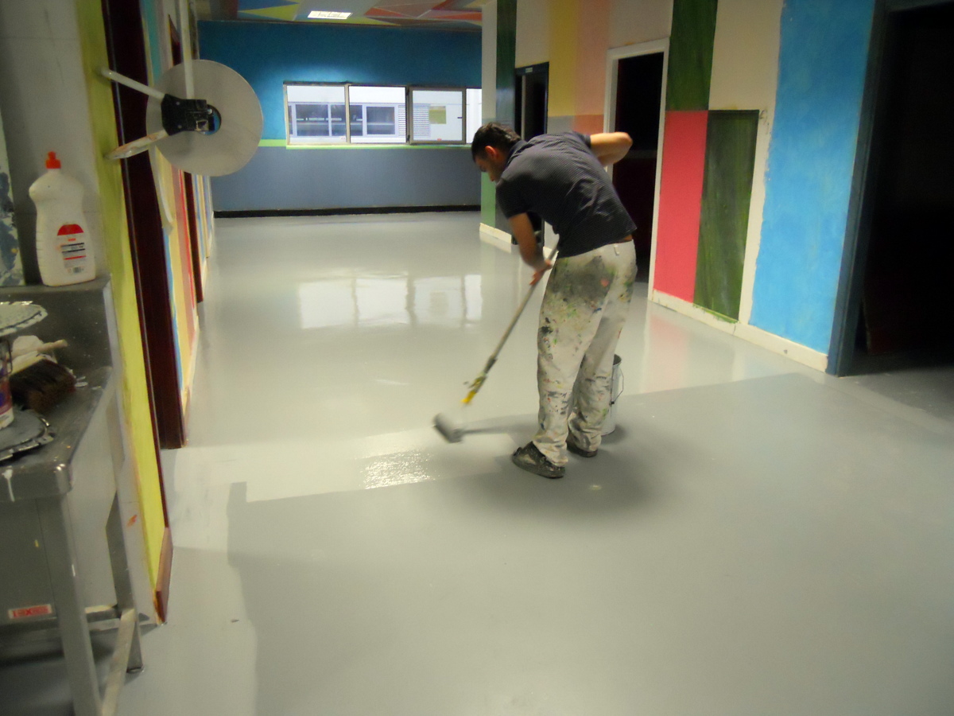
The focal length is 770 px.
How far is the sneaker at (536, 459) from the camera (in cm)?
348.0
